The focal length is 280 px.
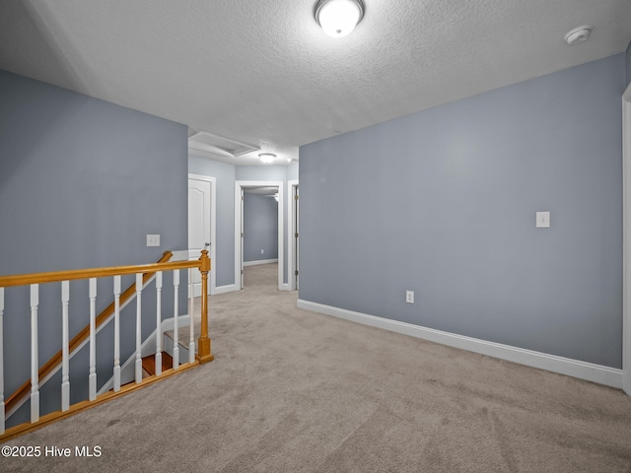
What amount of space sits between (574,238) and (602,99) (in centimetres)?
105

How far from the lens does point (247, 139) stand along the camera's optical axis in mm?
3855

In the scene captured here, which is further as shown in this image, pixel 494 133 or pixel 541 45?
pixel 494 133

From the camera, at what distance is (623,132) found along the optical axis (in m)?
1.97

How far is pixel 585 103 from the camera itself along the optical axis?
83.9 inches

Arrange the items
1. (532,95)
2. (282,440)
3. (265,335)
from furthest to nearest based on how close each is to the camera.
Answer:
(265,335) > (532,95) > (282,440)

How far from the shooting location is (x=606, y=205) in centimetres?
205

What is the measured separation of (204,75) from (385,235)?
93.1 inches

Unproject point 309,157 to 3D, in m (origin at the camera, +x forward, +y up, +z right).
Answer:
(4.02, 1.14, -0.09)

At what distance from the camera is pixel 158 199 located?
3.19 metres

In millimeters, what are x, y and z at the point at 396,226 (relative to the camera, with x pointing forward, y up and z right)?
(3152, 116, 915)

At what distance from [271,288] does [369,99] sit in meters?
3.97

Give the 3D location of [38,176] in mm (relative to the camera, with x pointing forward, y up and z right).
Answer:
(2406, 512, -2374)

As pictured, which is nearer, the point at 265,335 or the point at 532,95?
the point at 532,95

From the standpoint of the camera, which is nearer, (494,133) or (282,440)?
(282,440)

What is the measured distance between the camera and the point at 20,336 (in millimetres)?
2283

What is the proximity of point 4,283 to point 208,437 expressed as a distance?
1.38 m

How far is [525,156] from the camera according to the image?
7.75 feet

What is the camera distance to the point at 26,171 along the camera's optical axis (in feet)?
7.70

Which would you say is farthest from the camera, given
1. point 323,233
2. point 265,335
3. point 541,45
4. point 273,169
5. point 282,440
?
point 273,169

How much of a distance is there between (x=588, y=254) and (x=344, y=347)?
2.10 m

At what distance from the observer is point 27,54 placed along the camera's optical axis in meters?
2.03

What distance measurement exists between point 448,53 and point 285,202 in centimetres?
379
